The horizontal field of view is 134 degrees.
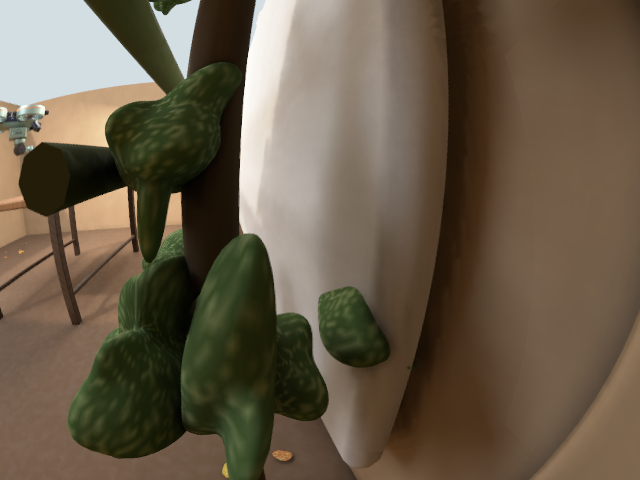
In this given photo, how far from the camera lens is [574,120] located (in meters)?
0.154

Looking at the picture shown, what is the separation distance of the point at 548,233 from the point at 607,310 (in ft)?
0.315

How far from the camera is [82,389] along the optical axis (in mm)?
123

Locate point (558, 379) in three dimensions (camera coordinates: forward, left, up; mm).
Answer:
(172, -237, -139)

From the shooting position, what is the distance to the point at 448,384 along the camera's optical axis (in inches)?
12.81

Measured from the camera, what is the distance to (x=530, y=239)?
0.719 feet

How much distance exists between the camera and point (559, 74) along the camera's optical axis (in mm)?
154

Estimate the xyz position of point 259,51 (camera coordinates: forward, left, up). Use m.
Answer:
(1.094, 0.295, 0.920)

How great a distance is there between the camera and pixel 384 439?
13.30 inches

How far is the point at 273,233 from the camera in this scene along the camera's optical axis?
78.8 cm

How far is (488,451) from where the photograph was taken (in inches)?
9.22

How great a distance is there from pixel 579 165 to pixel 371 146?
0.686 ft

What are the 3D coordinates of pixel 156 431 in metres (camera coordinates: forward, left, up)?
(0.141, 0.120, -0.141)

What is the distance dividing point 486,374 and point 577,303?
0.488 feet

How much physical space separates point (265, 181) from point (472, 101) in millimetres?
726

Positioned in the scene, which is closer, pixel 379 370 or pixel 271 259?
pixel 379 370

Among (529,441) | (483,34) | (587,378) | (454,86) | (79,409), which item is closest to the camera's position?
(79,409)

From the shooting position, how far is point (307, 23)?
42.6 cm

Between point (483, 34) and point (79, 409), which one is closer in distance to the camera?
point (79, 409)

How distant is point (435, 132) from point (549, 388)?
286mm

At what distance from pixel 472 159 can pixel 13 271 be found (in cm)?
368.0

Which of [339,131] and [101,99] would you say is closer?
[339,131]

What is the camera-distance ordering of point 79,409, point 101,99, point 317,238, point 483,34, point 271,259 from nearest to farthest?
point 79,409
point 483,34
point 317,238
point 271,259
point 101,99
